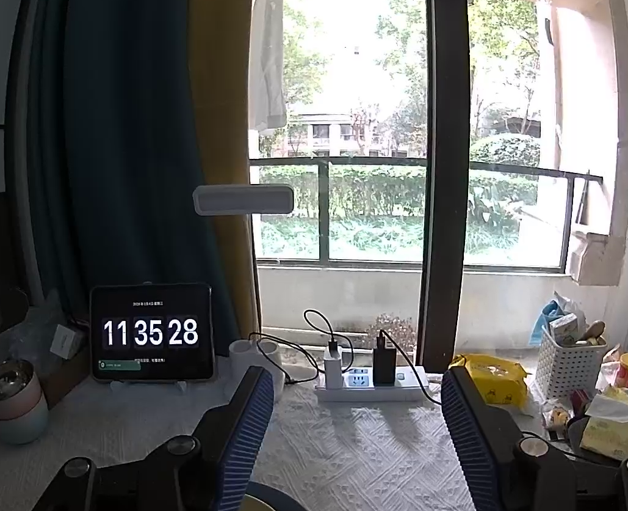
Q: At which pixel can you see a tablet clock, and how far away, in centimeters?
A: 152,333, 63.1 centimeters
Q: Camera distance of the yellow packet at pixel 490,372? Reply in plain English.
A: 52.1 centimeters or so.
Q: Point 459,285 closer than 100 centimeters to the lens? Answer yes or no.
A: Yes.
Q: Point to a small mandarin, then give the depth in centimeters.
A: The camera can't see the small mandarin from here.
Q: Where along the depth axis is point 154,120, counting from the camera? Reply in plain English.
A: 56.6 centimeters from the camera.
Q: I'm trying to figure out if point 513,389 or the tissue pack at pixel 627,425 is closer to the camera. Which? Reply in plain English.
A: It's the tissue pack at pixel 627,425.
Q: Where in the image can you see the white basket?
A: 569,359
